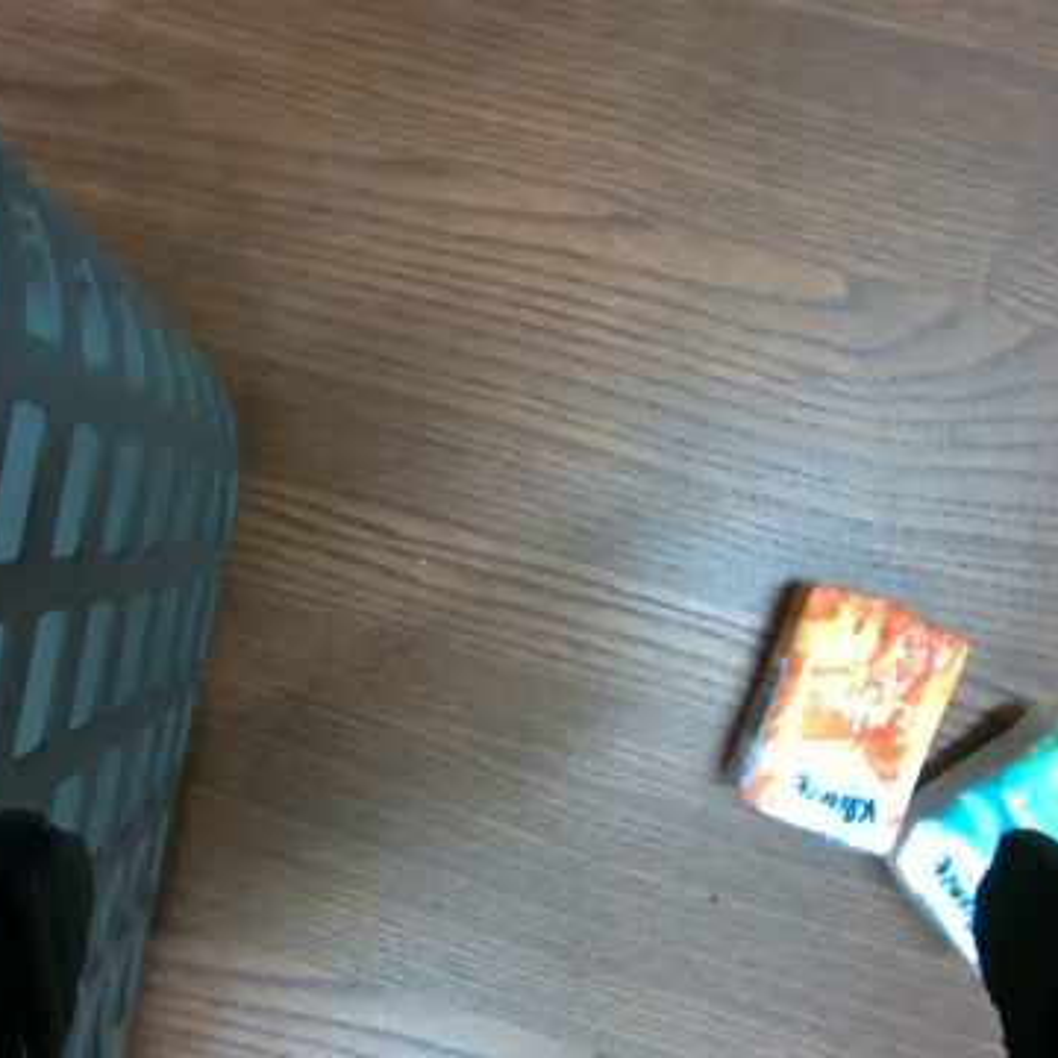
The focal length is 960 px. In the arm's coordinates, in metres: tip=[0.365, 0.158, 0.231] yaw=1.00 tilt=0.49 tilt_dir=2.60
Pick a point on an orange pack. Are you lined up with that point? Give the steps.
Orange pack: at (862, 665)
Going straight down, the gripper lands at: (532, 653)
Gap right in the picture: about 0.106 m
Gap up in the picture: about 0.000 m
Picture right, in the arm's axes = (cos(yaw), sin(yaw)) = (cos(1.00), sin(1.00)) = (0.540, 0.841)
Picture up, in the arm's axes = (-sin(yaw), cos(yaw)) = (-0.841, 0.540)
Move = gap right * picture right + gap up * picture up = 0.106 * (0.540, 0.841) + 0.000 * (-0.841, 0.540) = (0.057, 0.089) m
New position = tip + move = (0.365, 0.158) + (0.057, 0.089) = (0.422, 0.247) m
Distance to move = sqrt(0.057^2 + 0.089^2) = 0.106 m
Lined up (within 0.02 m)? 0.106 >= 0.02, so no
